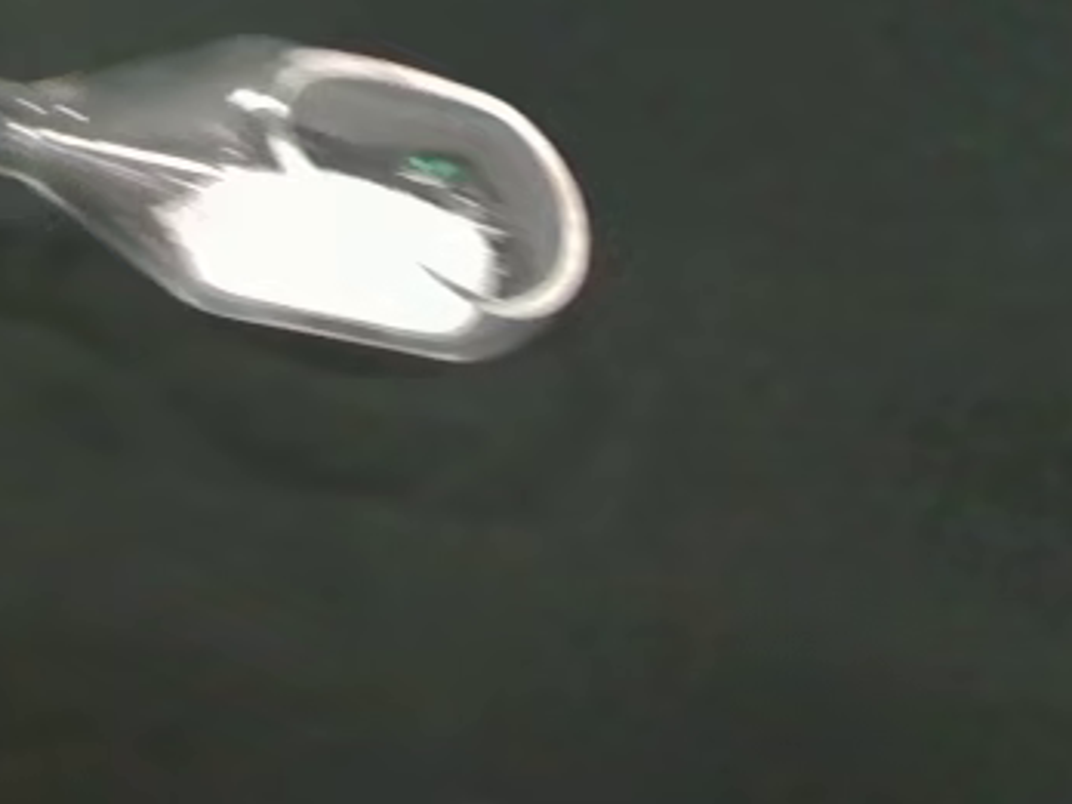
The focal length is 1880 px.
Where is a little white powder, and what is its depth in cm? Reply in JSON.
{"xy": [312, 238], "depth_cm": 23.9}
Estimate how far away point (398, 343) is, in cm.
24.4
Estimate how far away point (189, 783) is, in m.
0.211
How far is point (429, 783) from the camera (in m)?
0.218
